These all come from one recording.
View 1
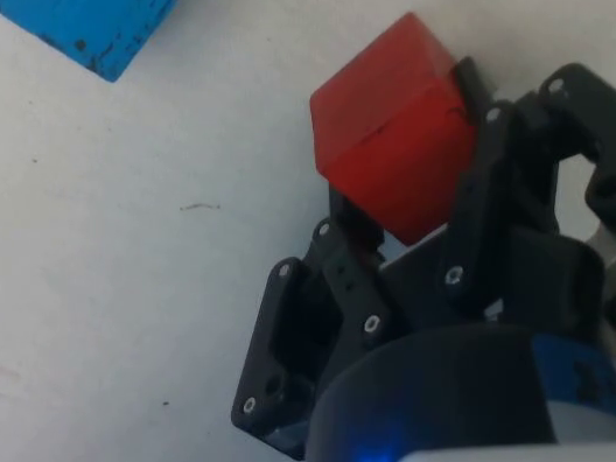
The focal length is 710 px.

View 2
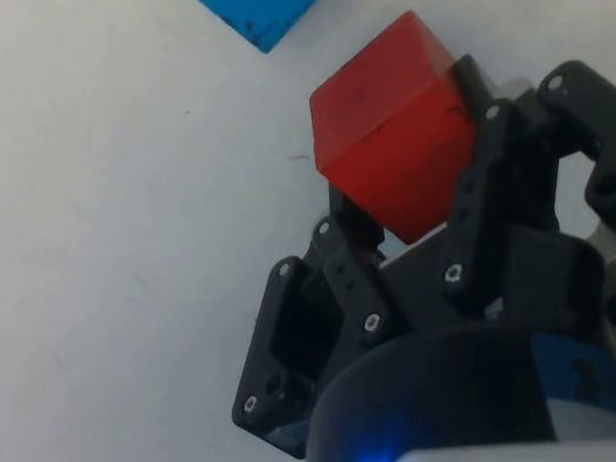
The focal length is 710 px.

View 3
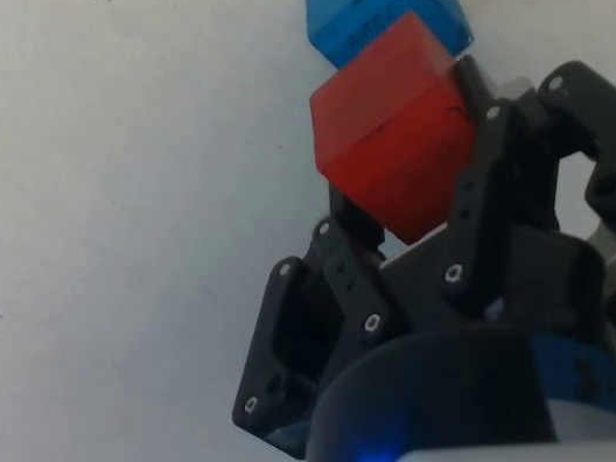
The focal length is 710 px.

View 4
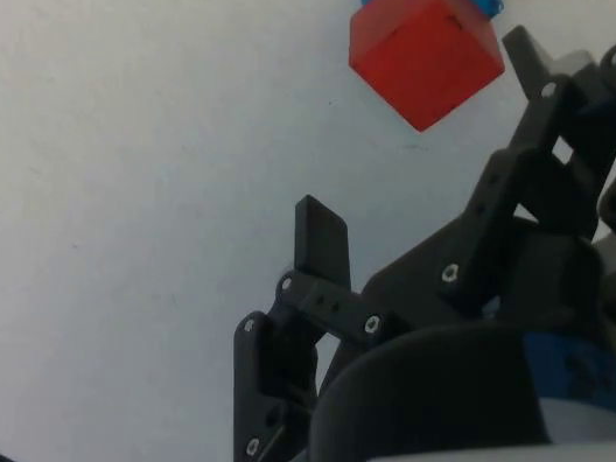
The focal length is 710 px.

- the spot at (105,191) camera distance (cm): 49.0
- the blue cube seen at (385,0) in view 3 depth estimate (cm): 27.7
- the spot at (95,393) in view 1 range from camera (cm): 35.3
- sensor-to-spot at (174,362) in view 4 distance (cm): 60.7
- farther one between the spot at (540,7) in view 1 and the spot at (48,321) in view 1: spot at (48,321) in view 1
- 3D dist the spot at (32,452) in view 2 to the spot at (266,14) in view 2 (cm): 40.8
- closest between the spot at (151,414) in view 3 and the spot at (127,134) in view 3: spot at (127,134) in view 3
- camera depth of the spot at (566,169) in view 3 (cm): 39.4
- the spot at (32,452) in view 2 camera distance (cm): 53.8
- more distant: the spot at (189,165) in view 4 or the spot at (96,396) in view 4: spot at (96,396) in view 4
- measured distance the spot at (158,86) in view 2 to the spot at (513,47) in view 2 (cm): 17.2
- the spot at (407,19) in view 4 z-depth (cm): 29.5
